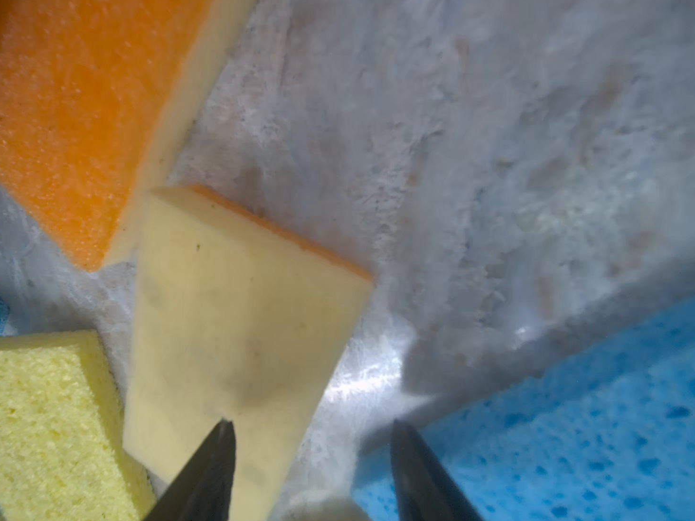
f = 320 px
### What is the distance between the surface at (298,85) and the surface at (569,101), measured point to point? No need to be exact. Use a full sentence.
The surface at (298,85) and the surface at (569,101) are 64 mm apart.

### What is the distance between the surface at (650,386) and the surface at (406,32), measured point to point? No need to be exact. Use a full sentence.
The surface at (650,386) and the surface at (406,32) are 91 mm apart.

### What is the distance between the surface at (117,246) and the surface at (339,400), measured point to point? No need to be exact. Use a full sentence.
The surface at (117,246) and the surface at (339,400) are 98 mm apart.

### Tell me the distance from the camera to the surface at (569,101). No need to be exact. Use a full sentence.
The distance from the camera to the surface at (569,101) is 75 mm.

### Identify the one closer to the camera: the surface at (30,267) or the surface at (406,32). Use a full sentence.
In this photo, of the surface at (30,267) and the surface at (406,32), the one closer to the camera is the surface at (406,32).

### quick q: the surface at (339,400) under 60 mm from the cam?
no

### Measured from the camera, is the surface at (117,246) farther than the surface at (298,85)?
yes

